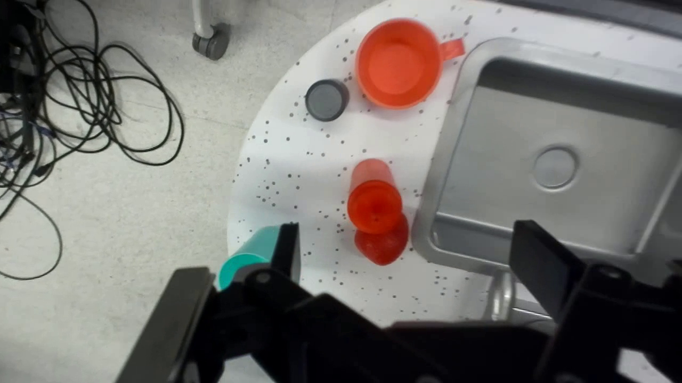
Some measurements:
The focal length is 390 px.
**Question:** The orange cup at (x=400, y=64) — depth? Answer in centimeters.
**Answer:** 29.6 centimeters

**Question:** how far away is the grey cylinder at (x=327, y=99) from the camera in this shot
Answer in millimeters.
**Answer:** 260 millimeters

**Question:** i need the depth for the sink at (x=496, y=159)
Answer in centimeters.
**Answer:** 37.1 centimeters

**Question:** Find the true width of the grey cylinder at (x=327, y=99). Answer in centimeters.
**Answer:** 2.9 centimeters

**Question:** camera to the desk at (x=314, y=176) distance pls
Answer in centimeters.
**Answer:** 33.1 centimeters

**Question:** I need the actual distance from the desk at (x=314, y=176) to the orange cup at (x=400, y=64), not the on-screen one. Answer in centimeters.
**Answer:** 11.3 centimeters

